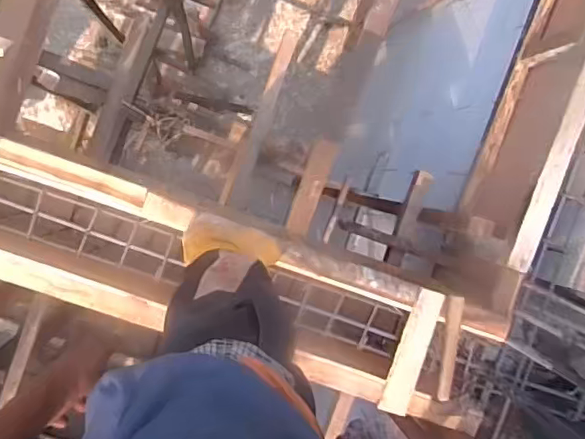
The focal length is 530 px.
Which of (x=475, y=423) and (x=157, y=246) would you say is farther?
(x=157, y=246)

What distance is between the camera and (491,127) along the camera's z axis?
6.092ft

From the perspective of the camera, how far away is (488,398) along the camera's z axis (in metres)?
1.63

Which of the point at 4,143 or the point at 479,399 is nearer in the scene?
the point at 4,143

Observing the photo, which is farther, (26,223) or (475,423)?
(475,423)

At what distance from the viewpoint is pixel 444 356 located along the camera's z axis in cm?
146.1

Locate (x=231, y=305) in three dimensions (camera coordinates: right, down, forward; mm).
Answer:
(-78, 107, 670)

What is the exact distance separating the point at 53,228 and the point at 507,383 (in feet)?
4.46

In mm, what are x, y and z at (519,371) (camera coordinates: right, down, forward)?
(625, 419, 1564)

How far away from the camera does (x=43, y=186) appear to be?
52.55 inches

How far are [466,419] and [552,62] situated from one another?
1039 millimetres

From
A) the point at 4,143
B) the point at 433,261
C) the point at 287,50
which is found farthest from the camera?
the point at 433,261

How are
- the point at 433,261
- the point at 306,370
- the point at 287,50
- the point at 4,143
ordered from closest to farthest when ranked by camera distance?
the point at 4,143
the point at 306,370
the point at 287,50
the point at 433,261

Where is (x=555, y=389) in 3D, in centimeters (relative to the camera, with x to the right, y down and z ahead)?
(77.7, 50.5, 169.2)

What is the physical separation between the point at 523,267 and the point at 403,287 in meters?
0.32

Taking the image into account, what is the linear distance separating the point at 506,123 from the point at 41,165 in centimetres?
140.0

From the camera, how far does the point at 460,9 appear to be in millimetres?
2590

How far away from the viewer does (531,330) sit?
1.79 meters

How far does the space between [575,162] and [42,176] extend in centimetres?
138.3

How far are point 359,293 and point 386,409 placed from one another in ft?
1.06

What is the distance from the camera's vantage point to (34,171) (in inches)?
50.15

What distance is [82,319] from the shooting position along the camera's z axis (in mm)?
1778

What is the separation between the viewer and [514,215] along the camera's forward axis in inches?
58.90
